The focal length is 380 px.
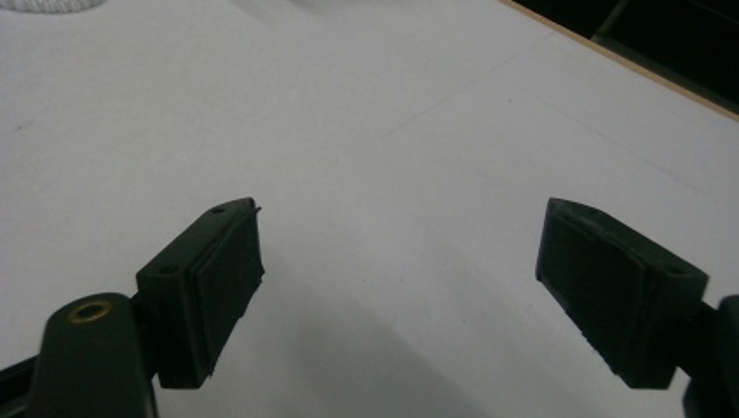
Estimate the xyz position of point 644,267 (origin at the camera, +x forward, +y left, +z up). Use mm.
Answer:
(66, -49, -10)

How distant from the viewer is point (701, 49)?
122.7cm

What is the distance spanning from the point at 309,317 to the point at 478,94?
18.9 cm

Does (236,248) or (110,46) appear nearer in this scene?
(236,248)

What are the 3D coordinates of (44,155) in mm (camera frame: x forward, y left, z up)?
(139, 120, 20)

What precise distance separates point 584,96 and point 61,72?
325 millimetres

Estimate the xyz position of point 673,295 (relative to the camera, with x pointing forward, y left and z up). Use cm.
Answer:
(6.4, -5.2, -1.5)

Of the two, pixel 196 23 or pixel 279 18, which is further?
pixel 279 18

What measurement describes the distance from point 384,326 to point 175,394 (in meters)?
0.063

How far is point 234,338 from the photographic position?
11.3cm

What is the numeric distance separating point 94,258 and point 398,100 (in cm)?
16.5

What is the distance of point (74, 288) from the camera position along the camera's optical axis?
0.112 metres

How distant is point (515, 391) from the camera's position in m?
0.123

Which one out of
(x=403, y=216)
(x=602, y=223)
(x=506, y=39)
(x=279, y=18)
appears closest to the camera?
(x=602, y=223)

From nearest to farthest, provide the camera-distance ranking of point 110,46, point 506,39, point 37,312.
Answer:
point 37,312, point 110,46, point 506,39

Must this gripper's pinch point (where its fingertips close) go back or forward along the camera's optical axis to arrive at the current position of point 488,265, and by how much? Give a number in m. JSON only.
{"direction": "forward", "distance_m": 0.043}

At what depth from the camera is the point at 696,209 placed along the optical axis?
221 millimetres

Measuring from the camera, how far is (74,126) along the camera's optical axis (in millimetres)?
151

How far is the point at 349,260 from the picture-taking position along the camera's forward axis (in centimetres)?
14.1

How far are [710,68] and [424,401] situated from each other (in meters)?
1.666

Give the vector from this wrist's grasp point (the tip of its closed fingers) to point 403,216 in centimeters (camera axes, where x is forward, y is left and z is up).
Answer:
(4.9, -0.6, 0.3)

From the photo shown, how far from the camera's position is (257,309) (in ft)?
0.396

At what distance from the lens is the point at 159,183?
0.143m

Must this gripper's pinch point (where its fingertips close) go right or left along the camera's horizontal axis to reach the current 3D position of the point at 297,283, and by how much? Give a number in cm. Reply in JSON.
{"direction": "left", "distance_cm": 3.3}

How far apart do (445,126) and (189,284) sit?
17.8 cm

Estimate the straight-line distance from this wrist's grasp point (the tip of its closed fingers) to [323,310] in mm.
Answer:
39
